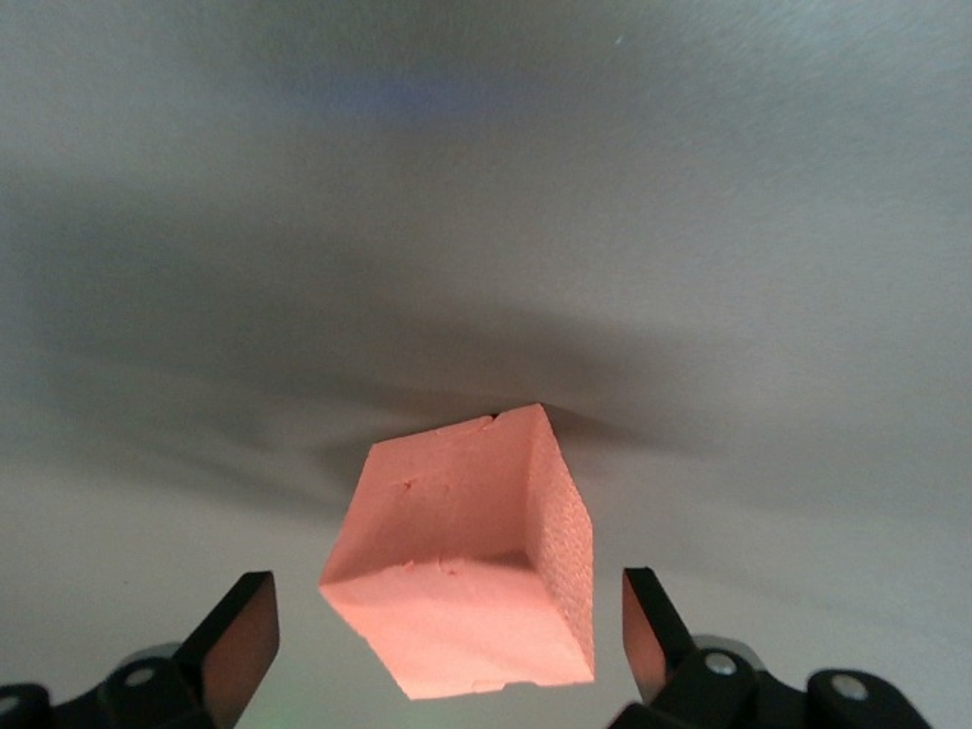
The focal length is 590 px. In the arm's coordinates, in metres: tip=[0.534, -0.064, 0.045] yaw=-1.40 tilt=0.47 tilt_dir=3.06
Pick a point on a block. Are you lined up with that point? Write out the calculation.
Block: pixel (463, 571)
Spot straight below the gripper: (451, 580)
Error right in the image ≈ 0.006 m
Error up in the image ≈ 0.018 m
Image right, in the arm's axes = (cos(yaw), sin(yaw)) = (cos(-1.40), sin(-1.40)) = (0.170, -0.985)
Image up, in the arm's axes = (-sin(yaw), cos(yaw)) = (0.985, 0.170)
Move = error right × image right + error up × image up = 0.006 × (0.170, -0.985) + 0.018 × (0.985, 0.170) = (0.019, -0.003) m
Target = tip + move = (0.534, -0.064) + (0.019, -0.003) = (0.553, -0.067) m
Length of the move = √(0.019² + (-0.003)²) = 0.019 m
Lined up (within 0.02 m)? 0.019 < 0.02, so yes
